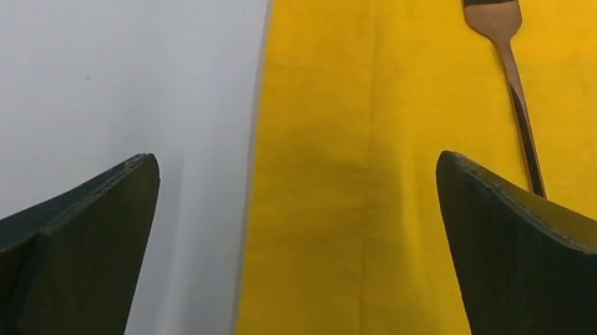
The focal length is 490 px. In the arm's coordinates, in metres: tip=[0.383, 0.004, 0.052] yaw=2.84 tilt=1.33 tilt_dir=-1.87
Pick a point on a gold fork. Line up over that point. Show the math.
Gold fork: pixel (492, 16)
Going straight down, the gripper lands at: (298, 196)
Error right in the image ~ 0.084 m
Error up in the image ~ 0.076 m
Image right, in the arm's axes = (cos(yaw), sin(yaw)) = (cos(2.84), sin(2.84)) = (-0.955, 0.297)
Image up, in the arm's axes = (-sin(yaw), cos(yaw)) = (-0.297, -0.955)
Move = error right * image right + error up * image up = 0.084 * (-0.955, 0.297) + 0.076 * (-0.297, -0.955) = (-0.103, -0.048) m
New position = tip + move = (0.383, 0.004) + (-0.103, -0.048) = (0.280, -0.044) m
Distance to move = sqrt((-0.103)**2 + (-0.048)**2) = 0.114 m
Already lined up (within 0.02 m)? 0.114 >= 0.02, so no
